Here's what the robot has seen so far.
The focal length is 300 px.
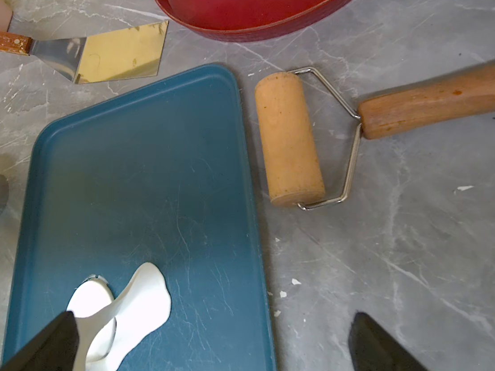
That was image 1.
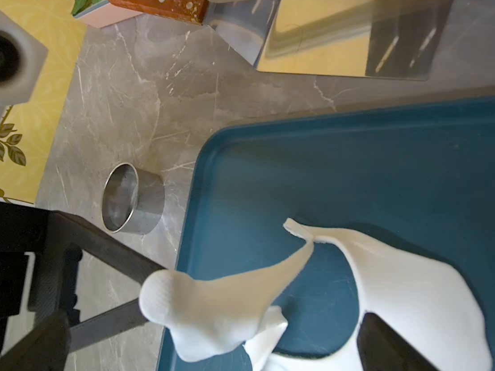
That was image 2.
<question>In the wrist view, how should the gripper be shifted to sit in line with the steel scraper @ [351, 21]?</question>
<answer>Shift it 104 mm right and 71 mm up.</answer>
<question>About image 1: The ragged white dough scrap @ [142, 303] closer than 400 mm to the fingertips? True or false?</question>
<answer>True.</answer>
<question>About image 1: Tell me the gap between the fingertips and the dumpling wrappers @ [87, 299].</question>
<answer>229 mm away.</answer>
